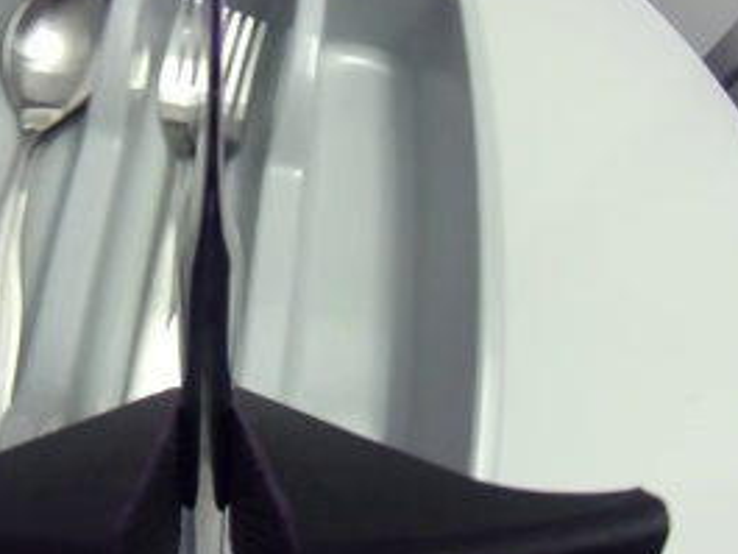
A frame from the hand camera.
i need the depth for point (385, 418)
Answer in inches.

8.7

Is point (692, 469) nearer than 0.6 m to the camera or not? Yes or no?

Yes.

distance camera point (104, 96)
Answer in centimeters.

19.6

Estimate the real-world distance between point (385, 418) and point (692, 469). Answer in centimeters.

16.1

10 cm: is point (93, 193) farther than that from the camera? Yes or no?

Yes.

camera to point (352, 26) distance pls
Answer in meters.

0.263

